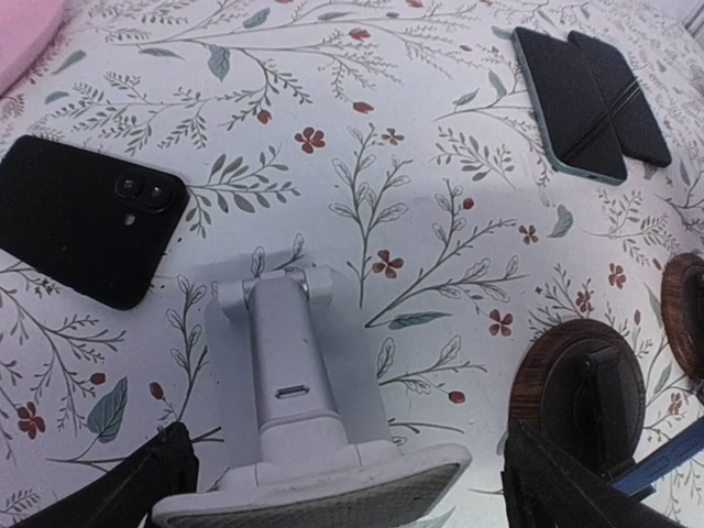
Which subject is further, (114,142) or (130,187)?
(114,142)

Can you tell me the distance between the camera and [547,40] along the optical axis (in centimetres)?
25.1

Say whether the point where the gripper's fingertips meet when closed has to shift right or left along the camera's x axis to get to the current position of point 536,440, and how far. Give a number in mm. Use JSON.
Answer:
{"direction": "right", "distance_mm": 46}

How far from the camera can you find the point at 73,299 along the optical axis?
0.149 metres

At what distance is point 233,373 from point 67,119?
0.196 m

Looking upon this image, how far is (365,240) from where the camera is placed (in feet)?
0.581

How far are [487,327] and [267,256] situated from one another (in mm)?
108

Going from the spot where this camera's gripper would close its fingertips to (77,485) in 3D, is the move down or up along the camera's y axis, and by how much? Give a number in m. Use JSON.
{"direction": "down", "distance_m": 0.052}

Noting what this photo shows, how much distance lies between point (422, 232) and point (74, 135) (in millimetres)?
216

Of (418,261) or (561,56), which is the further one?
(561,56)

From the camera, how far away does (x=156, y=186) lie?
16.4 centimetres

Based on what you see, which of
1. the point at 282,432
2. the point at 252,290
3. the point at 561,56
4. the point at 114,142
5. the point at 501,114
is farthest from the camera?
the point at 561,56

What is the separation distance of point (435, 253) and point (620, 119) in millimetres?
214

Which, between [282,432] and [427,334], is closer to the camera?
[282,432]

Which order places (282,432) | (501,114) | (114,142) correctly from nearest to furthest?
1. (282,432)
2. (114,142)
3. (501,114)

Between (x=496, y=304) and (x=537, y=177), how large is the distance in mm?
89

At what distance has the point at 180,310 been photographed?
0.155 metres

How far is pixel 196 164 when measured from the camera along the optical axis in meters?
0.182

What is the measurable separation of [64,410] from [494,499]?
0.668ft

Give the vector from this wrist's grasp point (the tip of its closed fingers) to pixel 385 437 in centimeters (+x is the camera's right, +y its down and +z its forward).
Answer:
(1.5, 2.4, 5.3)

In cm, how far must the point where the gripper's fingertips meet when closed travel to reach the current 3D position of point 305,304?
5.4

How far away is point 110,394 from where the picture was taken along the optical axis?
13.7 cm

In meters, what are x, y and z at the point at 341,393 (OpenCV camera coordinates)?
(-0.003, 0.057, 0.151)

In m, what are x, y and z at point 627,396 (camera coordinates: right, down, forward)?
(0.145, 0.072, 0.149)

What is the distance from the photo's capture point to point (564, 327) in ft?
0.546

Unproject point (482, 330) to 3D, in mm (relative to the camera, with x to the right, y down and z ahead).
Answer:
(63, 34, 168)

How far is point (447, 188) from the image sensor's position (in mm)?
193
